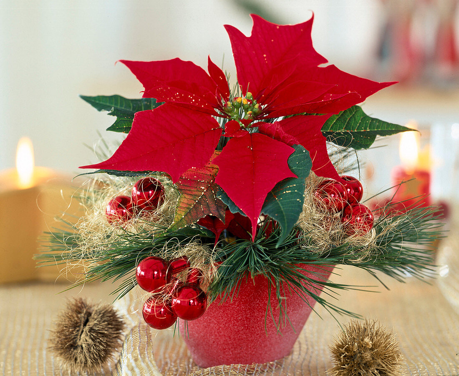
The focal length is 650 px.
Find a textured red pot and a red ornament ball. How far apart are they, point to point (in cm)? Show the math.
Textured red pot: pixel (248, 324), depth ≈ 46.0 cm
Red ornament ball: pixel (189, 302), depth ≈ 41.8 cm
Gap across the image ≈ 4.6 cm
Depth gap = 46.0 - 41.8 = 4.2 cm
Distance = √(gap across the image² + depth gap²) = √(4.6² + 4.2²) = 6.2 cm
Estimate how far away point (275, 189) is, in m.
0.400
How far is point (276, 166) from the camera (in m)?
0.403
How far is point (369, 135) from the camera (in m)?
0.468
